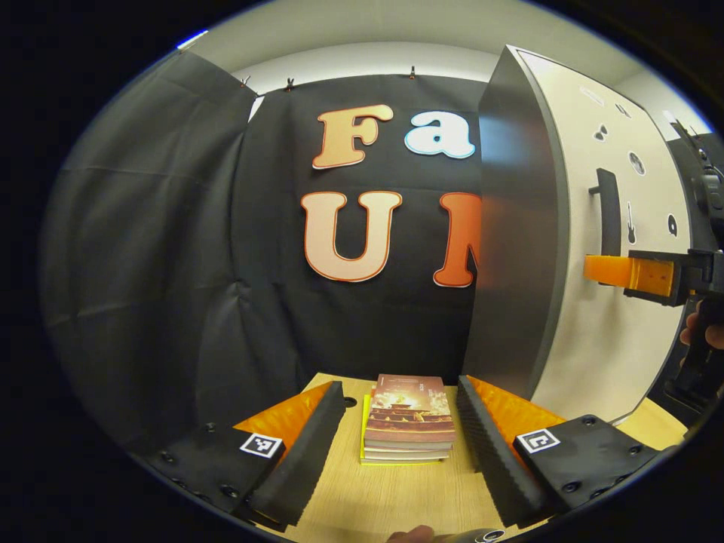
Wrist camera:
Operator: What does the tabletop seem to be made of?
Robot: It seems to be made of light-coloured wood.
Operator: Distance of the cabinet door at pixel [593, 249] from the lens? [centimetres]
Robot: 18.3
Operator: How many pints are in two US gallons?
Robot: There are 16 US pints in two US gallons.
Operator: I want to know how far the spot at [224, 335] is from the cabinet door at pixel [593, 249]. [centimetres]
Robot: 97.0
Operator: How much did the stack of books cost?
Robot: The photo can't show what the books cost, so I can't tell.
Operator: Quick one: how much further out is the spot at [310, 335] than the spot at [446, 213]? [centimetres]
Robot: 12.5
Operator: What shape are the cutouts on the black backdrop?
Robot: They are shaped like letters of the alphabet.
